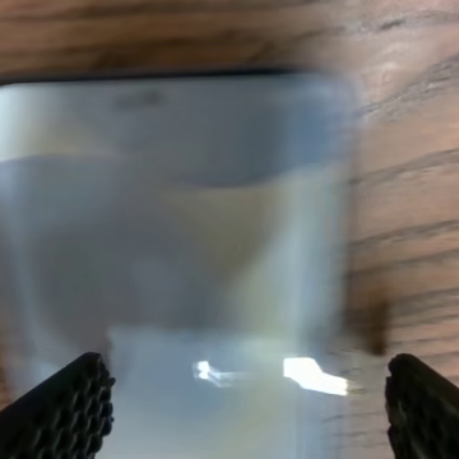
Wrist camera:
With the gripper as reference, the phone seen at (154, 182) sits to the left.
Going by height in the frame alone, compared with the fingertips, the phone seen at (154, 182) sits higher.
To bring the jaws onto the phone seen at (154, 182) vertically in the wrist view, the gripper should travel 4.0 centimetres up.
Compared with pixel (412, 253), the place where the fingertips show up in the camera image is lower.
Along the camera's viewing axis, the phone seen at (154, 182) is 9.4 centimetres out.
